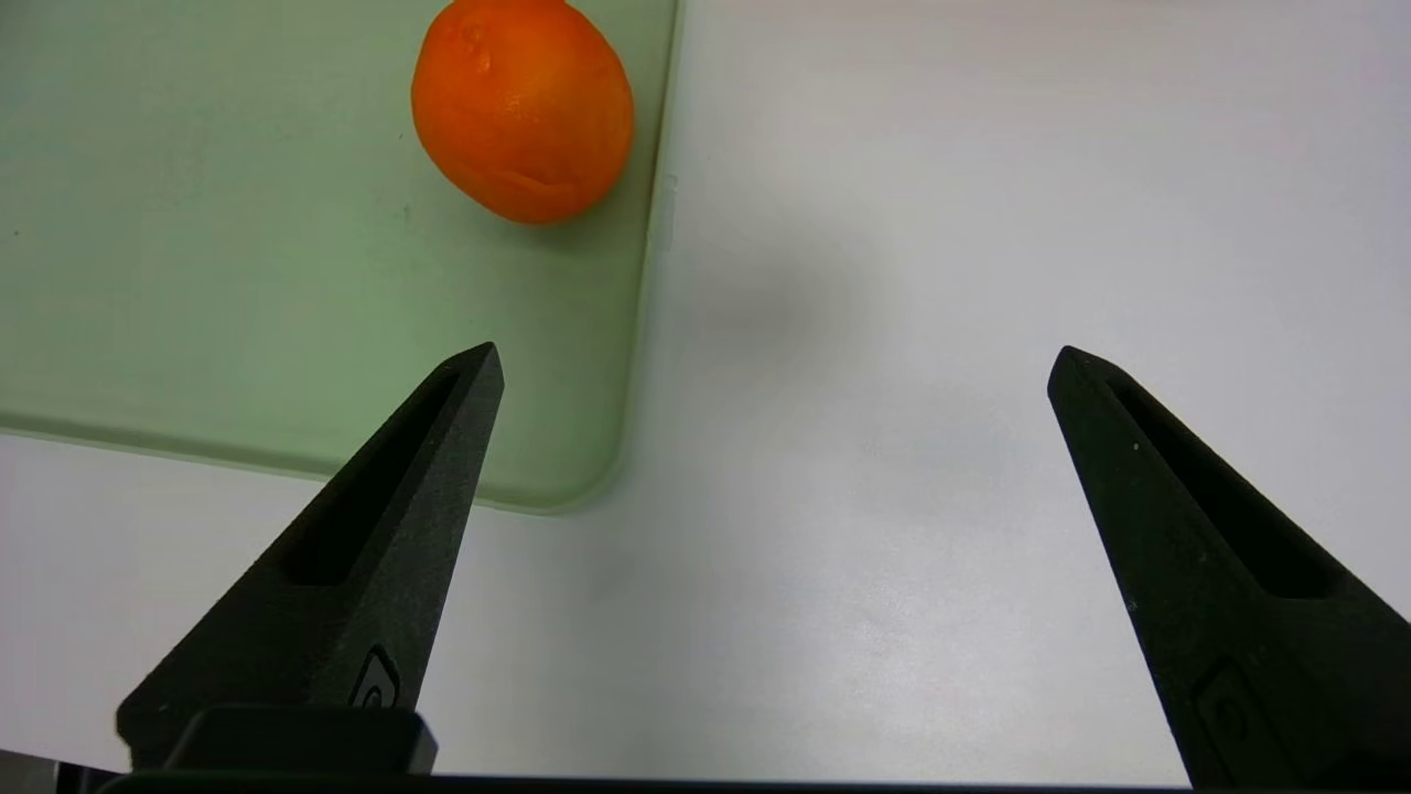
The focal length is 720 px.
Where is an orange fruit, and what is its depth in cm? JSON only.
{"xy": [521, 92], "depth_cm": 22.1}
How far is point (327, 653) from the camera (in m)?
0.065
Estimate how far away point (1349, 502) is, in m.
0.263
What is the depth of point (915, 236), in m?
0.281
